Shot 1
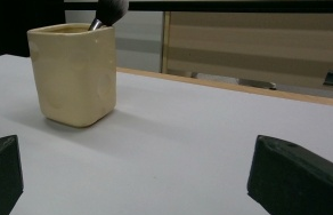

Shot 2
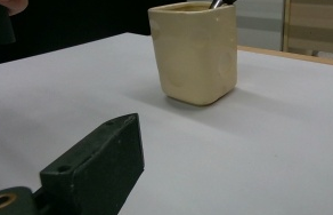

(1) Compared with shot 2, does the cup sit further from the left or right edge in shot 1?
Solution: Right
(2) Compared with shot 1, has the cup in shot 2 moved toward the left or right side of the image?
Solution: Right
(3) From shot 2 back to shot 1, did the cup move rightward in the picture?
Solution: No
